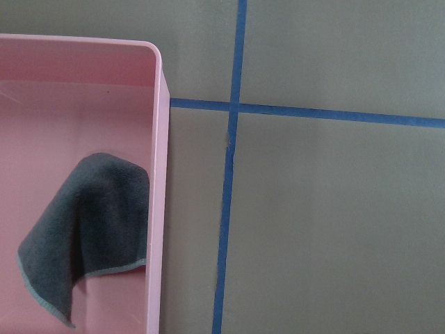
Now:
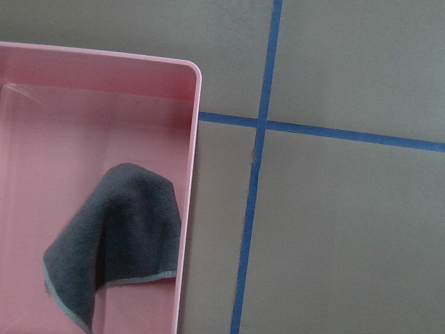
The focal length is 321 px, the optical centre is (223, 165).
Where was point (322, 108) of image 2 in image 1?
[294, 88]
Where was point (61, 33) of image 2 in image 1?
[28, 27]
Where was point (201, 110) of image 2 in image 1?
[172, 97]
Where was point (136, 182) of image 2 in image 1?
[108, 171]
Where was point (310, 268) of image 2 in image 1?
[290, 250]
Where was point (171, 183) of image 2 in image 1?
[144, 170]
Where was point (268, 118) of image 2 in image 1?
[240, 101]
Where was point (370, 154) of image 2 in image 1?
[345, 132]
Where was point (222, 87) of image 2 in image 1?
[192, 72]
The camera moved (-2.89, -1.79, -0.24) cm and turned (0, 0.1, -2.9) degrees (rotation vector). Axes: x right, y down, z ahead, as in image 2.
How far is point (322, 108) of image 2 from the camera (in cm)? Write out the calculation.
Same point in image 1: (294, 88)
Lens distortion: small
Corrected for the turn = (294, 88) rotated by (0, -0.1, 2.9) degrees = (297, 92)
Parallax in x = 297 - 322 = -25 px
Pixels from centre = 297 - 223 = 74 px
Depth = (focal length * move right - pixels from centre * move ahead) / parallax = (321 * (-2.89) - 74 * (-0.24)) / (-25) = (-927.69 - (-17.76)) / (-25) = -909.93 / (-25) = 36.4 cm
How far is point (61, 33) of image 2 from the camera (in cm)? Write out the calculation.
Same point in image 1: (28, 27)
Lens distortion: small
Corrected for the turn = (28, 27) rotated by (0, -0.1, 2.9) degrees = (34, 17)
Parallax in x = 34 - 61 = -27 px
Pixels from centre = 34 - 223 = -189 px
Depth = (focal length * move right - pixels from centre * move ahead) / parallax = (321 * (-2.89) - (-189) * (-0.24)) / (-27) = (-927.69 - 45.36) / (-27) = -973.05 / (-27) = 36.0 cm
